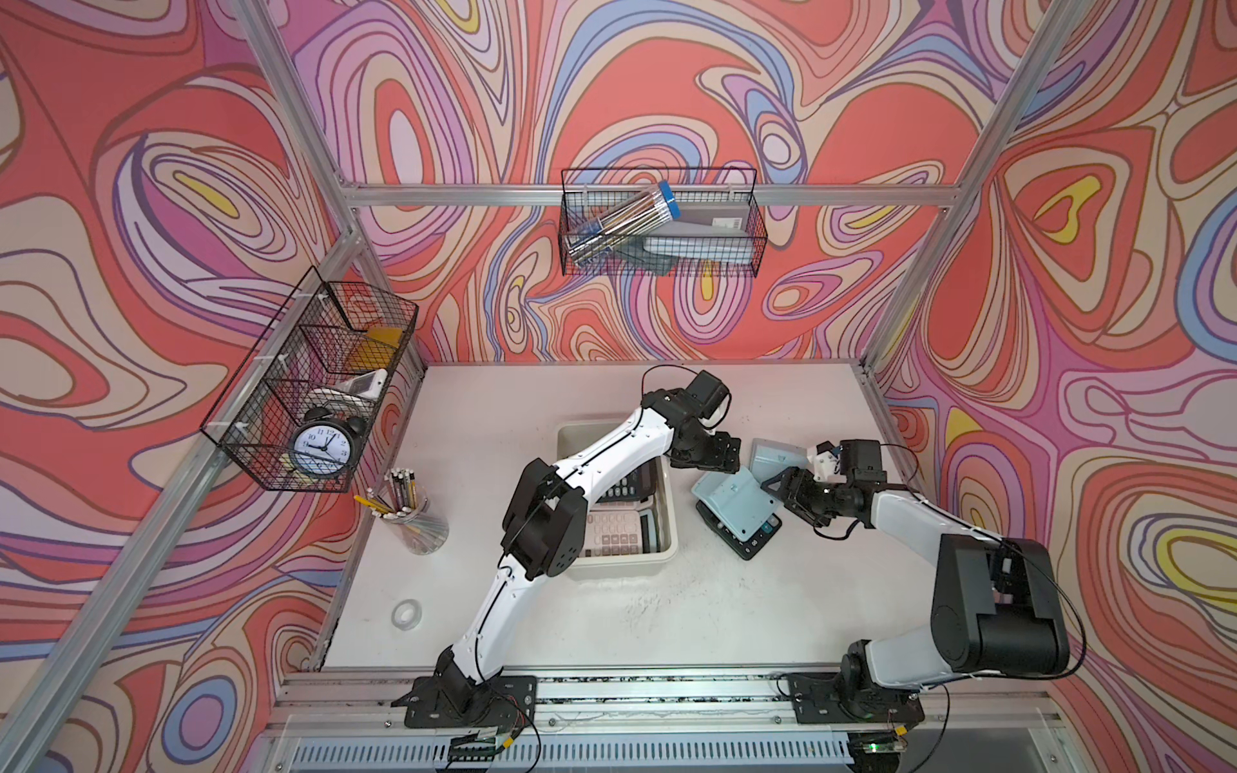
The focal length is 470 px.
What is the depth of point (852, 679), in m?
0.674
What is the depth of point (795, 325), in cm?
118.7
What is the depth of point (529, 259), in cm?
104.3
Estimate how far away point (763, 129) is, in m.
0.855
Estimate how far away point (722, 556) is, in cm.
90.1
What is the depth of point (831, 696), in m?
0.746
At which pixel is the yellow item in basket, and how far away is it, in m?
(376, 350), 0.793 m
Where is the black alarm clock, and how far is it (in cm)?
(325, 443), 68.7 cm
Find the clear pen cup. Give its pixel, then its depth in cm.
(399, 498), 84.3 cm
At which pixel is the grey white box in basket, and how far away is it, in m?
(716, 231), 0.900 m
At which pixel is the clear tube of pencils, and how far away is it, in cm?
(656, 205), 79.2 cm
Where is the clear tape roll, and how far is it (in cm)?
(407, 613), 83.6 cm
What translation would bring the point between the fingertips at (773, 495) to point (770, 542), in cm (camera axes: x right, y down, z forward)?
-0.9, 9.0, -0.7
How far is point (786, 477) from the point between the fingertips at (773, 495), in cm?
9.2
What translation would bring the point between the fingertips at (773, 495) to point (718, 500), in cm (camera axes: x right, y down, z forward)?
-11.3, 0.5, -2.4
